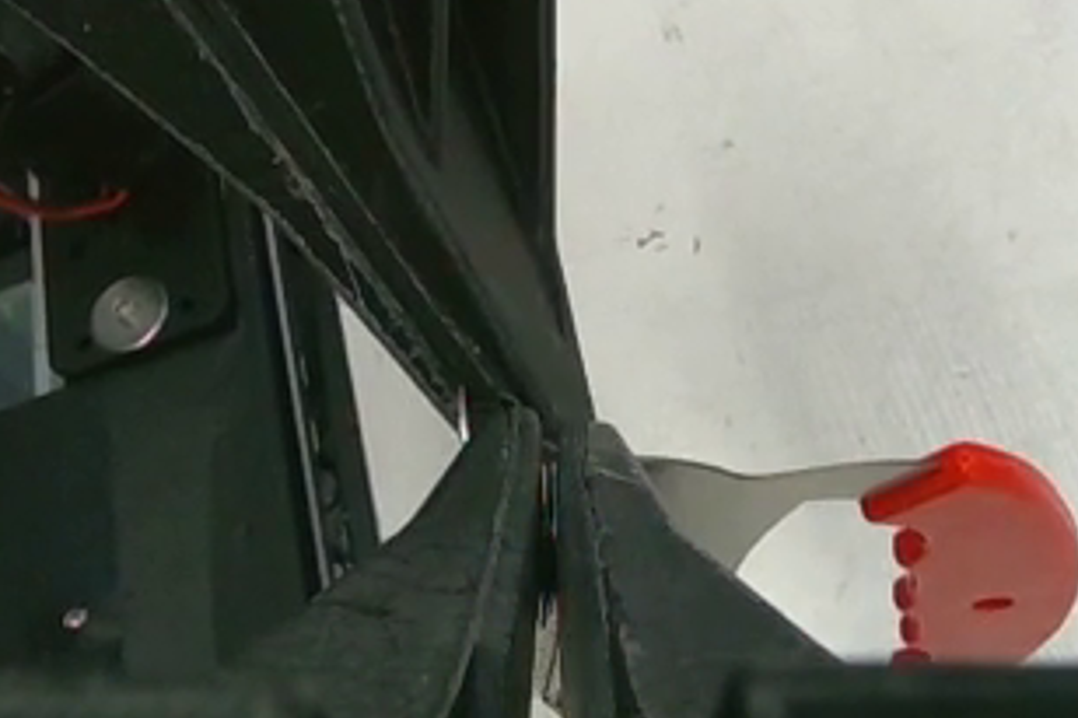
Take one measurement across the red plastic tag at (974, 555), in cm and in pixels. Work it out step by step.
Actual size ~ 2.4 cm
Edges: (906, 572), (1076, 532)
Size in the image = sqrt((1076 - 906)**2 + (572 - 532)**2) = 175 px
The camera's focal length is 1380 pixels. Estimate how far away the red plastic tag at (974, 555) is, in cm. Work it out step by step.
Distance = focal length * actual size / size in the image = 1380 * 2.4 / 175 = 18.9 cm
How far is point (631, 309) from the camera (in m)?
0.443
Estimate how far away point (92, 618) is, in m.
0.441
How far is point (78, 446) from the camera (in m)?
0.472
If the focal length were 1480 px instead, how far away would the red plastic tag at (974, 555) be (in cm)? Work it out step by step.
Distance = focal length * actual size / size in the image = 1480 * 2.4 / 175 = 20.3 cm
